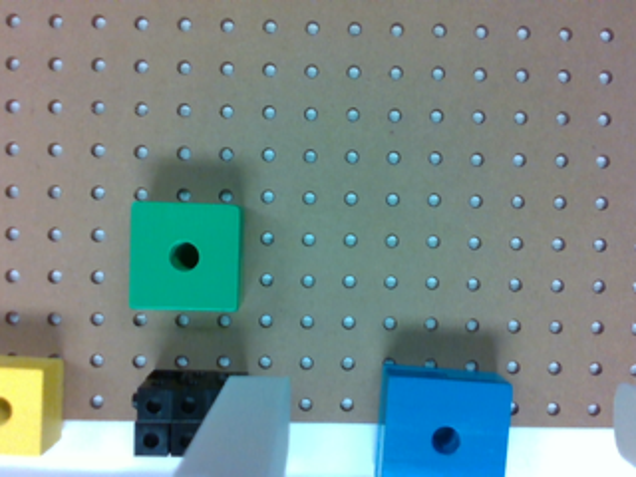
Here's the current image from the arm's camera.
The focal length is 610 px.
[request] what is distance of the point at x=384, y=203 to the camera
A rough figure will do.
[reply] about 37cm
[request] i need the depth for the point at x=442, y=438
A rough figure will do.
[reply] about 37cm
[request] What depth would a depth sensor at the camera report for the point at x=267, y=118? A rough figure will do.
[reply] about 37cm
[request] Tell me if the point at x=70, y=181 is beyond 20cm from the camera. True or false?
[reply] true
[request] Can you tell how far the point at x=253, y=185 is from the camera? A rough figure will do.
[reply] about 37cm
